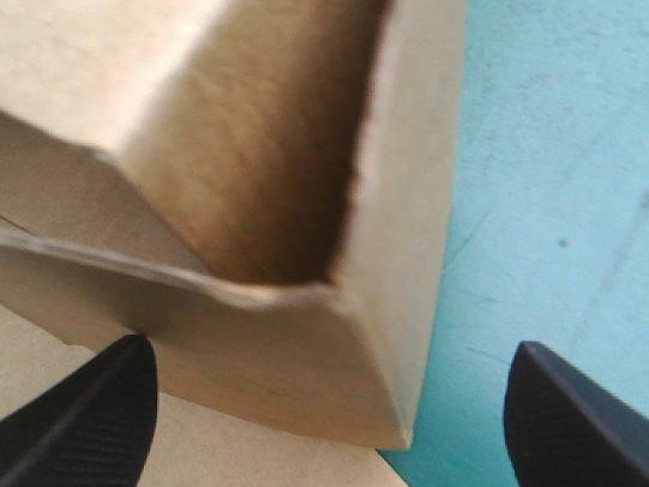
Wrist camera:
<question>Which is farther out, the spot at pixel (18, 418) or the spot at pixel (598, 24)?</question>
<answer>spot at pixel (598, 24)</answer>
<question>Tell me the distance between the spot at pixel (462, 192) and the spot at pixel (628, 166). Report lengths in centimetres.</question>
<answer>6.7</answer>
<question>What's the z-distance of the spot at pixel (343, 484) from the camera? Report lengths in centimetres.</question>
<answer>23.3</answer>
